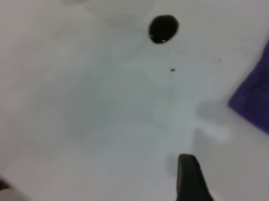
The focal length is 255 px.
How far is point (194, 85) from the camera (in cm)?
31.1
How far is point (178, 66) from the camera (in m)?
0.32
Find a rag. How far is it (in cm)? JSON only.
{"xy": [255, 102], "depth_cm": 29.1}
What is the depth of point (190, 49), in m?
0.32
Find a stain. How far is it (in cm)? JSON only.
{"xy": [163, 28], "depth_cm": 32.5}
